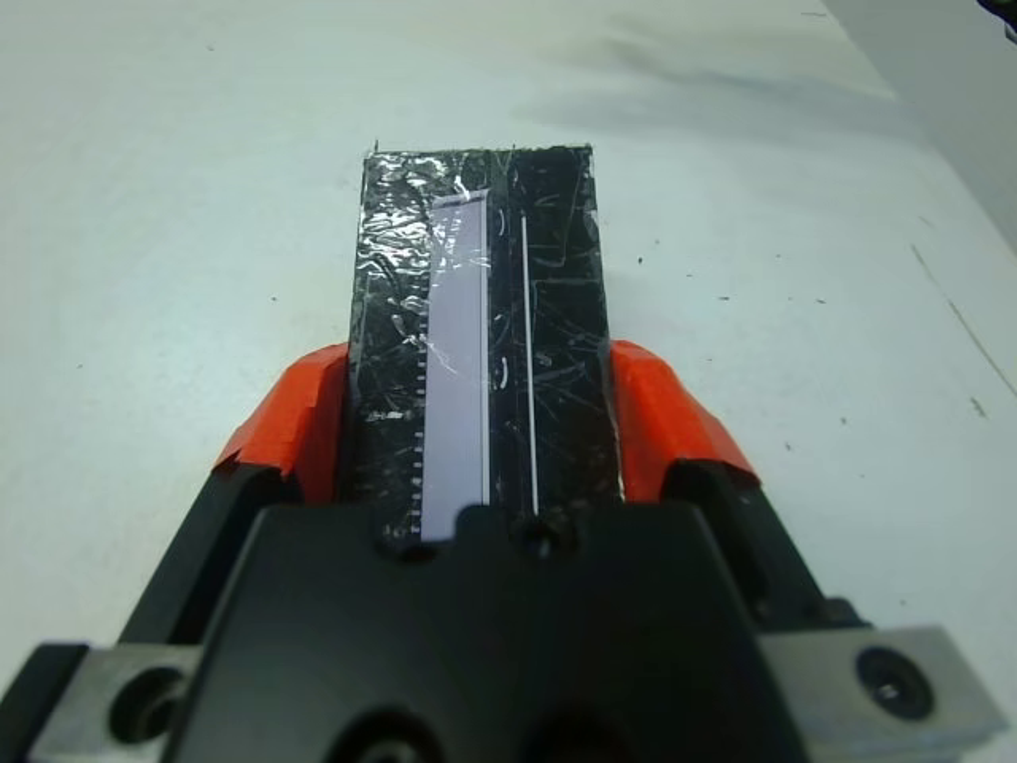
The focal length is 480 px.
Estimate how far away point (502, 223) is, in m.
0.13
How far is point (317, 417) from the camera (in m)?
0.10
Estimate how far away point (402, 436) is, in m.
0.11
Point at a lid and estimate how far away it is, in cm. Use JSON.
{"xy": [475, 320], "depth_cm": 11.6}
